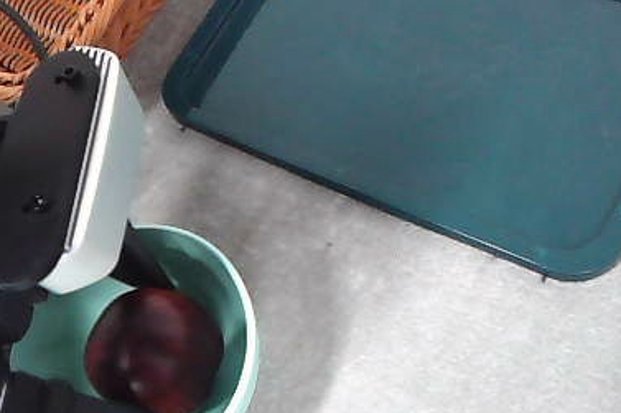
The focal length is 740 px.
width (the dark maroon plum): 5.6 cm
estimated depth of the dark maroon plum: 31.8 cm
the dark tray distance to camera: 38.0 cm
